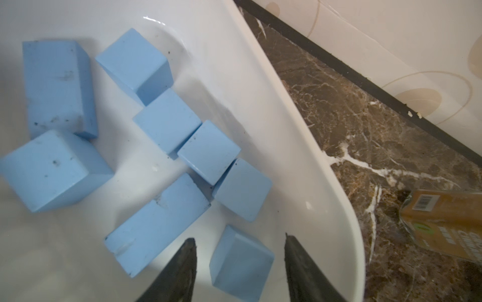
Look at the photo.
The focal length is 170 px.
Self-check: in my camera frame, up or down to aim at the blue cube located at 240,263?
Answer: Down
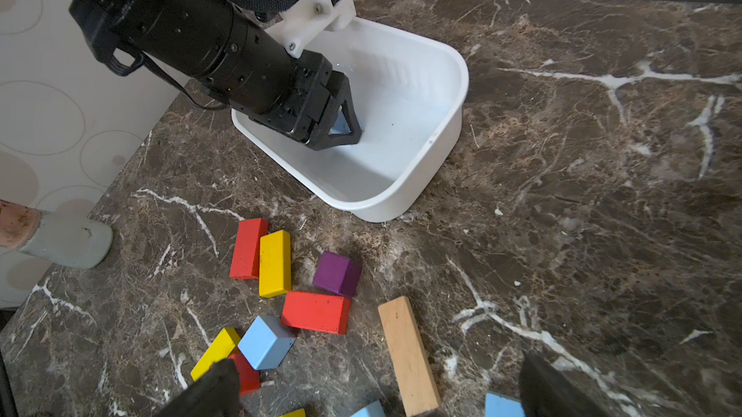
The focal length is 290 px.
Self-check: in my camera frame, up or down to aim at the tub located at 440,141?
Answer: Up
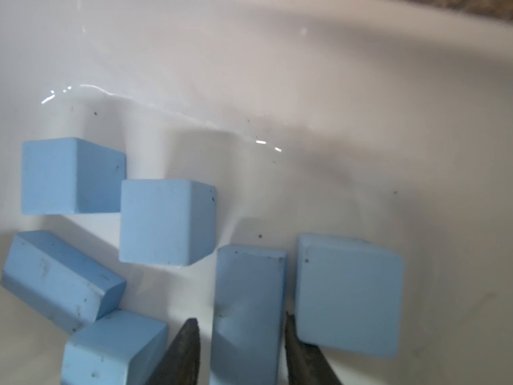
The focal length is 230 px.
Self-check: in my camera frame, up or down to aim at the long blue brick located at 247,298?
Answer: Up
